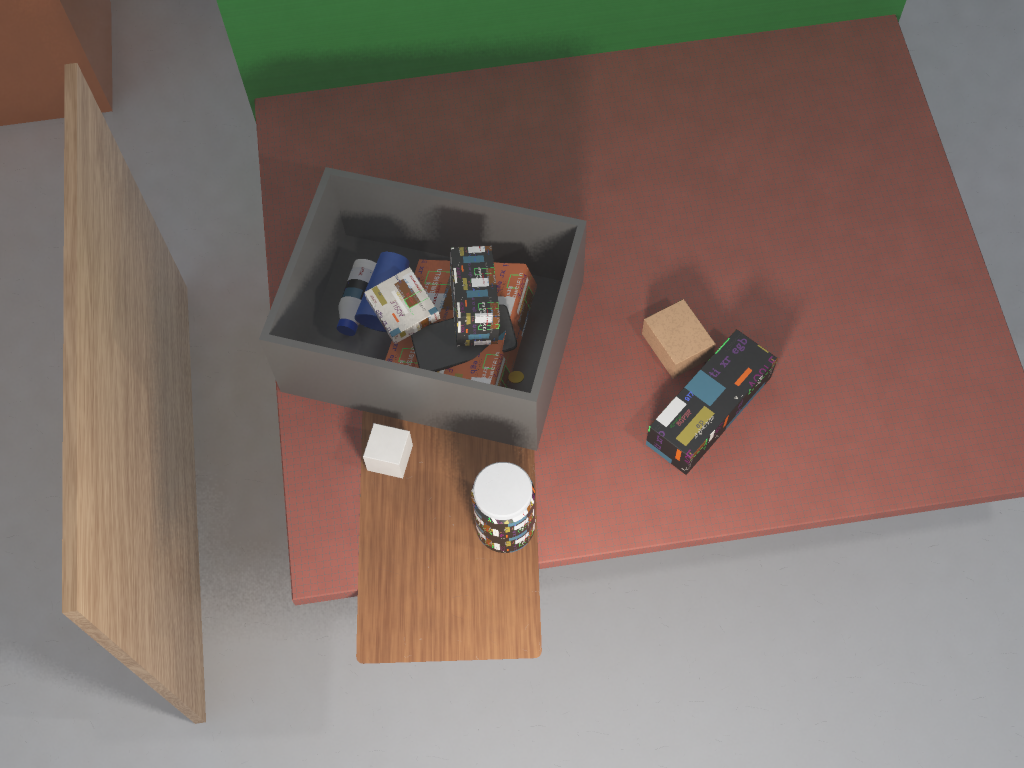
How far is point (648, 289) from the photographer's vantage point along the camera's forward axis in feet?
6.658

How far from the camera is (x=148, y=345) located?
231.6cm

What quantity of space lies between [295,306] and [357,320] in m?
0.094

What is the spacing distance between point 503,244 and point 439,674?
851 mm

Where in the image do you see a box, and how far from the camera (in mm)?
(402, 305), 1875 mm

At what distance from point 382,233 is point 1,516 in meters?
1.051

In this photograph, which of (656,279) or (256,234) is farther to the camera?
(256,234)

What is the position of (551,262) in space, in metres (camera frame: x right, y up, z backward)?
(0.061, 0.187, -1.994)

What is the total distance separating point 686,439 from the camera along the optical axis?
1844mm

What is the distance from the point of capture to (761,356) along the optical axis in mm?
1899

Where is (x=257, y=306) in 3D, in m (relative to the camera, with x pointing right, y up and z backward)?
(-0.534, 0.163, -2.724)

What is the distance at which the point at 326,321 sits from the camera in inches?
79.27

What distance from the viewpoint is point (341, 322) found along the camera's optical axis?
1.970m

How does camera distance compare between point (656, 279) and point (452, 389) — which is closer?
point (452, 389)

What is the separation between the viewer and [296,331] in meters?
1.939

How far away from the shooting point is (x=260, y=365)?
104.83 inches

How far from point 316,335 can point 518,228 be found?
0.356m

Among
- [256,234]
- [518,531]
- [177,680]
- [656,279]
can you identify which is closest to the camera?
[518,531]
